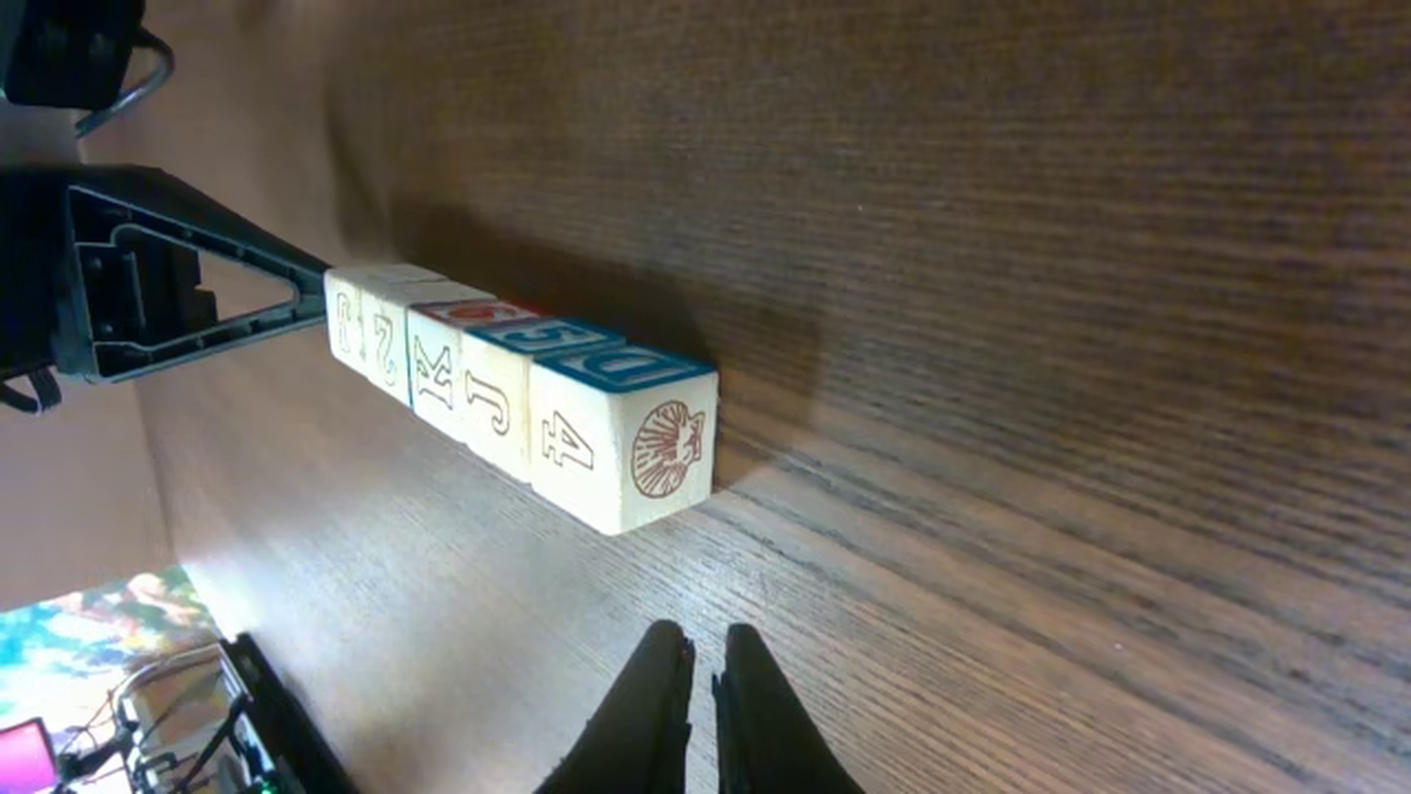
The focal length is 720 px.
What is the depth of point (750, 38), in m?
0.135
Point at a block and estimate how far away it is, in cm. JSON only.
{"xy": [625, 400], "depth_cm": 13.7}
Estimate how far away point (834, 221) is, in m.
0.129
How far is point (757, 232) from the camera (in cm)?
14.2
